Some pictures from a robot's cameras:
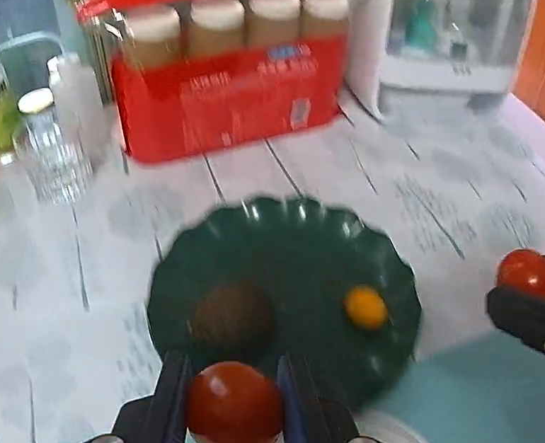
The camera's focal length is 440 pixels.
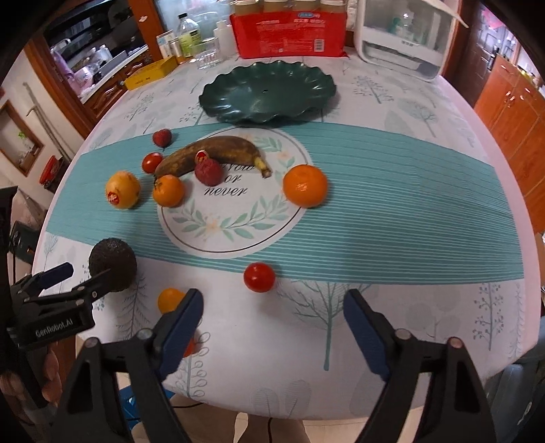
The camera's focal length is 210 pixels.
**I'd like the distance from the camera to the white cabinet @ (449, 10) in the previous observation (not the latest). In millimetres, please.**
507 mm.

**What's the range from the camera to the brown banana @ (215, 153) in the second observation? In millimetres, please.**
235 mm.

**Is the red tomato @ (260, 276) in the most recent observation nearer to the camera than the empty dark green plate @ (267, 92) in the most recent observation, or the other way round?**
The red tomato.

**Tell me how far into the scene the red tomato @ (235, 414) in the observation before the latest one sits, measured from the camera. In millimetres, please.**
99 mm.

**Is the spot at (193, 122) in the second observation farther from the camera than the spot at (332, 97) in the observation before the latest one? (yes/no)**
No.

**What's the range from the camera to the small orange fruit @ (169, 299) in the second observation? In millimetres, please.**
171 mm.

